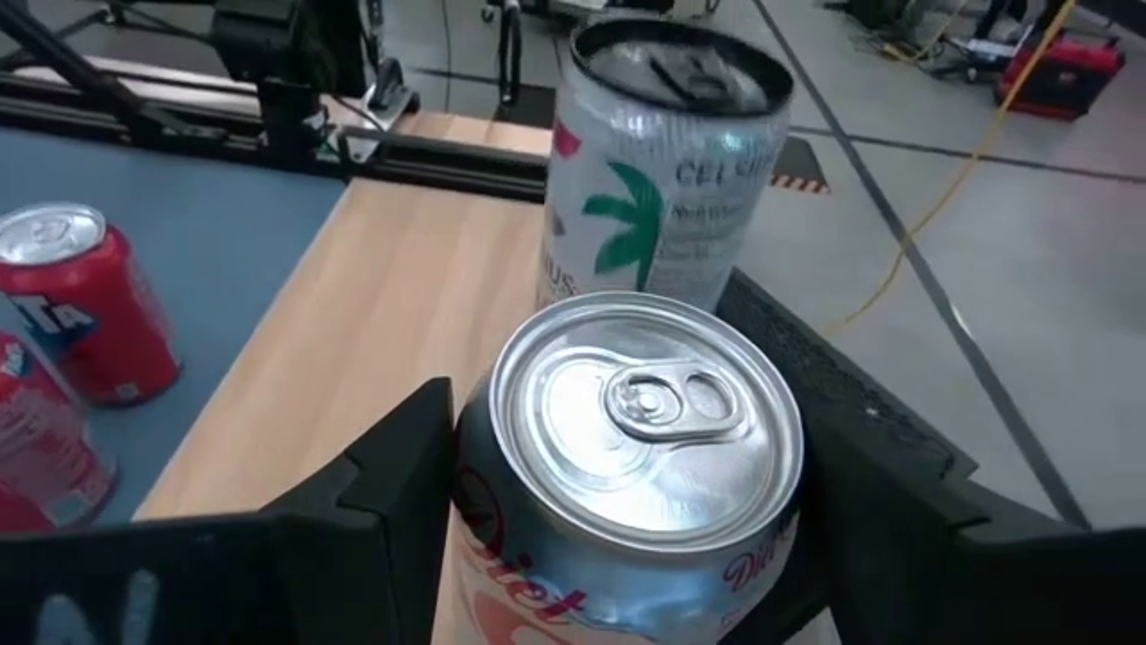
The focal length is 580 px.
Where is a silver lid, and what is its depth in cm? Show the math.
Location: (641, 404)
Opposite edges: (504, 351), (791, 494)
Size in pixels = √((791 - 504)² + (494 - 351)²) = 321 px
Real size ≈ 5.3 cm
Distance = focal length × real size / size in pixels = 580 × 5.3 / 321 = 9.6 cm
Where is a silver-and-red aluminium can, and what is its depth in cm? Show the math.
Location: (74, 285)
Opposite edges: (34, 206), (132, 402)
Size in pixels = √((132 - 34)² + (402 - 206)²) = 219 px
Real size ≈ 12.9 cm
Distance = focal length × real size / size in pixels = 580 × 12.9 / 219 = 34.2 cm
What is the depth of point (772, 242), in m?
2.21
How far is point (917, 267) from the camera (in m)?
2.22
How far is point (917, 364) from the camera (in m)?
1.83
